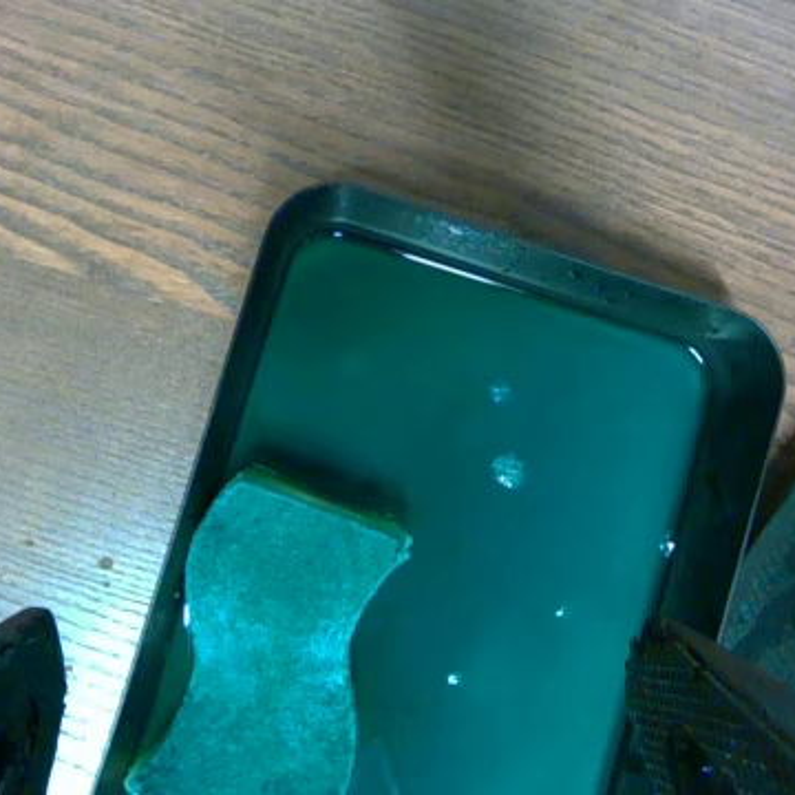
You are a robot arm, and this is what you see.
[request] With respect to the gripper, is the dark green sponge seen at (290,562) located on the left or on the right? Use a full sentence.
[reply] Measured against the claw, the dark green sponge seen at (290,562) lies left.
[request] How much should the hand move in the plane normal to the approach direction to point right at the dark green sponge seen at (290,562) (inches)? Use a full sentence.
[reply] The alignment correction needed for the dark green sponge seen at (290,562) in the gripper's frame is 0.7 in to the left and 3.3 in down.
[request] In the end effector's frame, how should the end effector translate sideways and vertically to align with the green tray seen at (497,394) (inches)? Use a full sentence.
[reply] Aligning the claw with the green tray seen at (497,394) in the end effector's frame takes 2.3 in to the right and 2.0 in down.
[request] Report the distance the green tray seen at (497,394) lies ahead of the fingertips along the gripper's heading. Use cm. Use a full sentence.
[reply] The forward offset of the green tray seen at (497,394) from the gripper's fingertips along the tool axis is 18.2 cm.
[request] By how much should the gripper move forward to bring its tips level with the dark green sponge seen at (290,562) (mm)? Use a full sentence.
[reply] Only counting the approach direction, the dark green sponge seen at (290,562) is forward of the fingertip plane by 123 mm.
